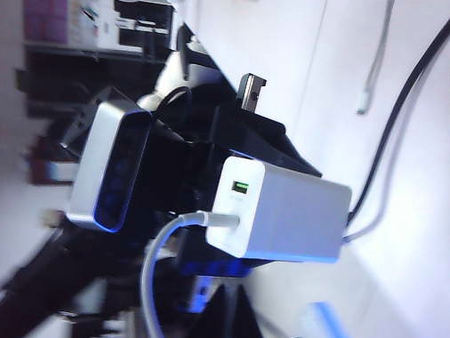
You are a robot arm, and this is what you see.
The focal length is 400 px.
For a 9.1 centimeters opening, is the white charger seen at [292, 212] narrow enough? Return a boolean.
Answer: True
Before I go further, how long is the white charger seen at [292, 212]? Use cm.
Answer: 7.6 centimeters
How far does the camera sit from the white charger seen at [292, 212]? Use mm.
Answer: 203 millimeters
